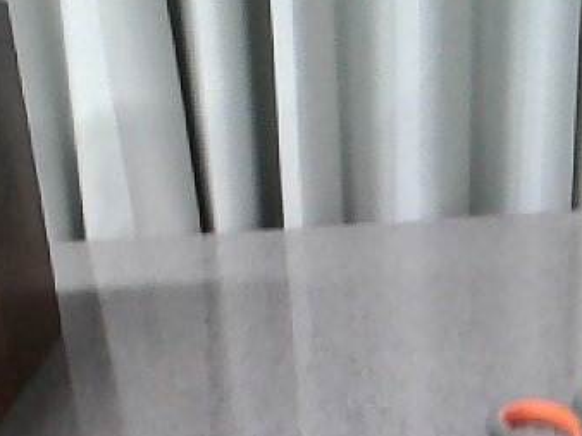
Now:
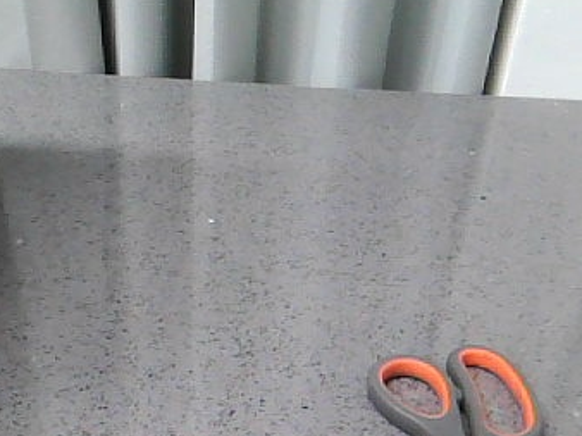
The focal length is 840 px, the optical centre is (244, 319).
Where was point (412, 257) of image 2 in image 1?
[520, 331]
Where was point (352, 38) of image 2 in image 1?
[432, 173]
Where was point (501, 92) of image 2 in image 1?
out of view
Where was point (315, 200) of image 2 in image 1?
[413, 299]
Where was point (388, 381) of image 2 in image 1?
[510, 426]
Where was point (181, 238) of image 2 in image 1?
[281, 337]
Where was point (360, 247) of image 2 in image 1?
[464, 328]
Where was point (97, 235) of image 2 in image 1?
[199, 342]
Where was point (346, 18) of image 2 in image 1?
[424, 154]
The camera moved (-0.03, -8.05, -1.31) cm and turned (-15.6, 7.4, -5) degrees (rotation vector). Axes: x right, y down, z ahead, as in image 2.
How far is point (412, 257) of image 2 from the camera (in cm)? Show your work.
Match in image 1: (520, 331)
Lens distortion: small
With the camera's turn undone = (520, 331) rotated by (15.6, -7.4, 5) degrees = (418, 121)
Disparity in y = 121 - 257 = -136 px
Pixels from centre = 121 - 319 = -198 px
Depth = (focal length · move down - pixels from centre · move ahead) / disparity = (840 · (-8.05) - (-198) · (-1.31)) / (-136) = (-6762 - 259.38) / (-136) = -7021.38 / (-136) = 51.6 cm
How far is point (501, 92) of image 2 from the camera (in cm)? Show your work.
Match in image 1: out of view, so can't triangulate
Depth ≈ 73.9 cm
